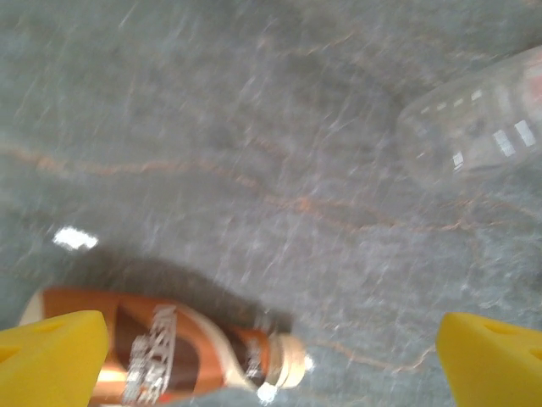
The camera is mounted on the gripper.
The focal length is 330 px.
the spot at column 221, row 161 vs the brown-orange bottle located at column 179, row 351, which is further away spot at column 221, row 161
What is the depth value of the spot at column 66, row 102 in centimeters? Just the number. 19.3
How far is the spot at column 145, row 293 from the brown-orange bottle located at column 179, row 351 in centimeters? Just the number. 5.6
What's the camera's distance to the spot at column 384, row 83 in centimeters? Just the number. 22.1
What's the depth to the spot at column 127, row 121 in centimeters? Just the number. 20.0
What's the straight distance from the spot at column 248, row 158 over to the spot at column 213, row 264 in centimeters? Just the number. 7.5
Say the depth of the spot at column 213, row 264. (in centimeters) Just the number. 22.4
